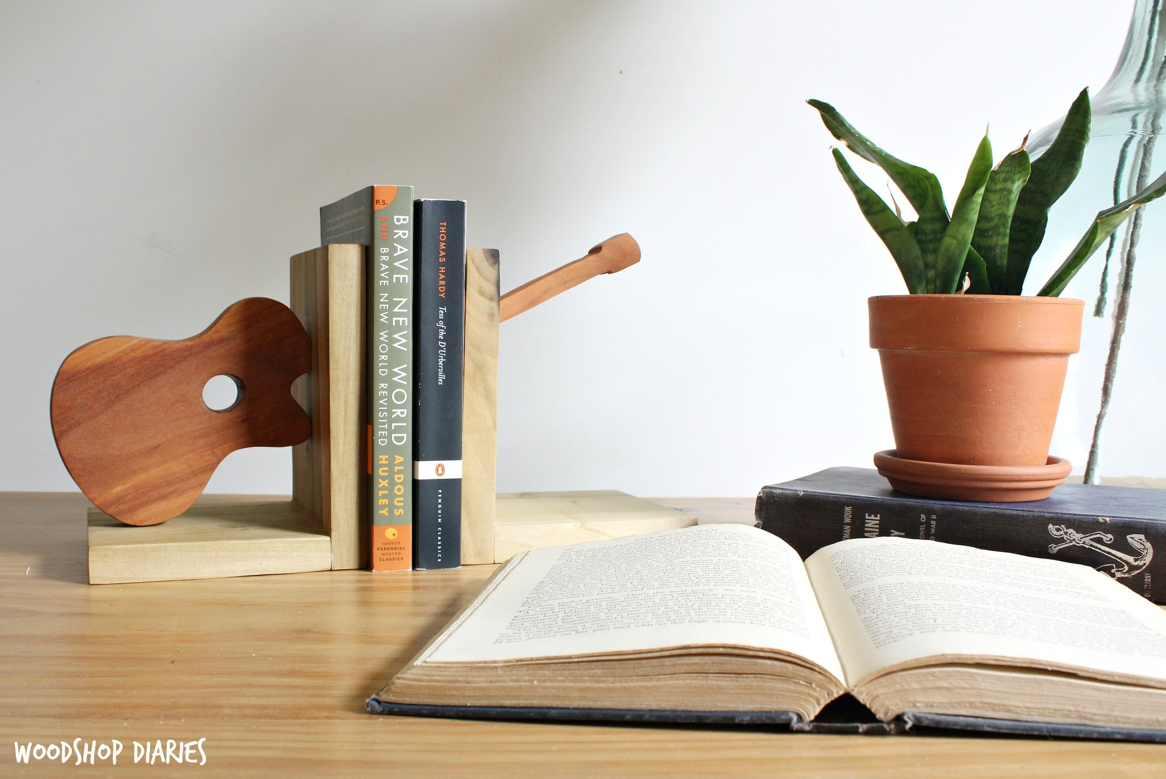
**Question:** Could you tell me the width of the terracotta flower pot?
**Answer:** 11 cm

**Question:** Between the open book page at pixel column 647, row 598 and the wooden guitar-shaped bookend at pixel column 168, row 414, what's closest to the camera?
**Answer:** the open book page

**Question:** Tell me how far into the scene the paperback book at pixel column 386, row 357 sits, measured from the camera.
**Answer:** 60 cm

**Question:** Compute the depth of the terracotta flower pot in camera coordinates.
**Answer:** 59 cm

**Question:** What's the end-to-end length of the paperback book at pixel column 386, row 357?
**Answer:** 20 cm

